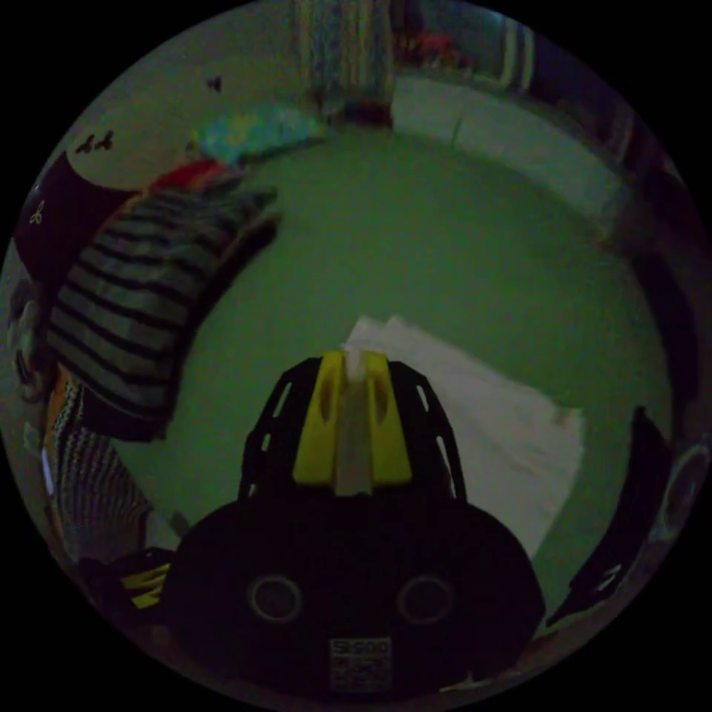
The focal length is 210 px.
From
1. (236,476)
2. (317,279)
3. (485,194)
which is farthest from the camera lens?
(485,194)

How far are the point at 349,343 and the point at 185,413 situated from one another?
22.4cm

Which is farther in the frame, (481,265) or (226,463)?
(481,265)

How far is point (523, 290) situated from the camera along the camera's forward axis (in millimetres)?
245

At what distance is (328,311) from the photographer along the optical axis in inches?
9.37

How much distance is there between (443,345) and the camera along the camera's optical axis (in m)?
0.218

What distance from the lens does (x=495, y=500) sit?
15.9cm

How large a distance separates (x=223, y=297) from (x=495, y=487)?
1.352 feet

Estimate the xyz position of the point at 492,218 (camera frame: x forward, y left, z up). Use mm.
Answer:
(321, -282, 299)

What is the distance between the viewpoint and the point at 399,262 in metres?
0.264

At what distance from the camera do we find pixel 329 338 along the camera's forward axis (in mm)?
226

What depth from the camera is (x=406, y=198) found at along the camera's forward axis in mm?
339

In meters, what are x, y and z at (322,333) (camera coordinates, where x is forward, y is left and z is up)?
(0.228, 0.038, 0.032)

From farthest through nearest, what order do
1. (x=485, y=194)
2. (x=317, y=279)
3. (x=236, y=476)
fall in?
1. (x=485, y=194)
2. (x=317, y=279)
3. (x=236, y=476)

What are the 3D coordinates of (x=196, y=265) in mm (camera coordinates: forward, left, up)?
(200, 203, 122)

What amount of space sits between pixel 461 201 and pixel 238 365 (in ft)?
1.723

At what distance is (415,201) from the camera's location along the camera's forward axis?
33.4cm

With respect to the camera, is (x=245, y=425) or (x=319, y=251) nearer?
(x=245, y=425)

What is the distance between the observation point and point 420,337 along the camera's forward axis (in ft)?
0.731

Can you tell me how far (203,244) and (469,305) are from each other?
13.74 inches

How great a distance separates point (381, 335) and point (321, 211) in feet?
0.930

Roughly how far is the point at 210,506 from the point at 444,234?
1.641ft
